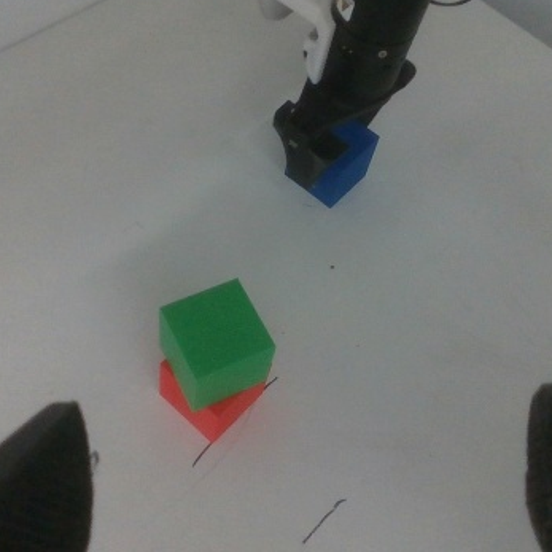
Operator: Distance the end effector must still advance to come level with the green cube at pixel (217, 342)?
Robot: 26.5 cm
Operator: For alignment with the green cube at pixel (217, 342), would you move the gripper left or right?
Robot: left
